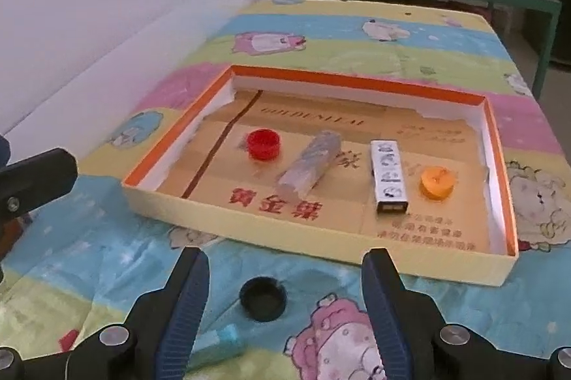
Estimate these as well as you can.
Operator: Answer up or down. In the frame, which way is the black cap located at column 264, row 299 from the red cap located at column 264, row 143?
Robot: Down.
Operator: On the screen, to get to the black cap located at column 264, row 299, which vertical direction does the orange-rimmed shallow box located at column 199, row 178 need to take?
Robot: Down.
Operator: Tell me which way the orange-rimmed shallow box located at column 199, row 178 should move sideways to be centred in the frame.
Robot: Right.
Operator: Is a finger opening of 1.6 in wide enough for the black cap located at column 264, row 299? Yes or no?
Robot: Yes.
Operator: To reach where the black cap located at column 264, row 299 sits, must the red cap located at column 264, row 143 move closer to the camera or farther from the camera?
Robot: Closer.
